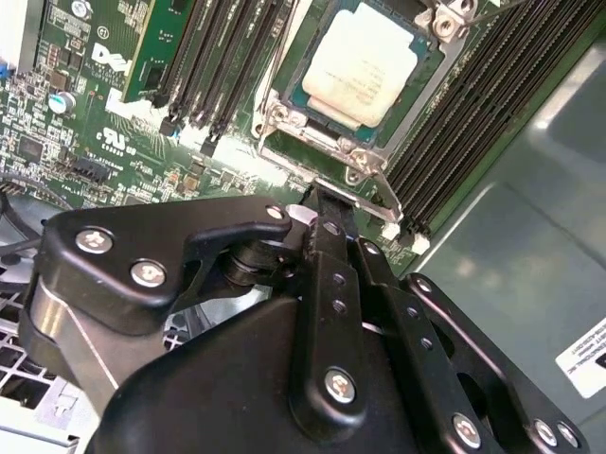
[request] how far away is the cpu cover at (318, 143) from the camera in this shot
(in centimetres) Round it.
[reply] about 19 cm
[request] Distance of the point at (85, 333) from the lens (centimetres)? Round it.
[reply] about 6 cm
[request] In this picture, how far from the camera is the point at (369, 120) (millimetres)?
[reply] about 182 mm
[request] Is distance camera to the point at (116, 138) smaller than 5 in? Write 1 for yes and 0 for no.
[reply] 0
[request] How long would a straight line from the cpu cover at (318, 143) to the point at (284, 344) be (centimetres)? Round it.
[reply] about 13 cm
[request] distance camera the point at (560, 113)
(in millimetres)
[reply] about 181 mm
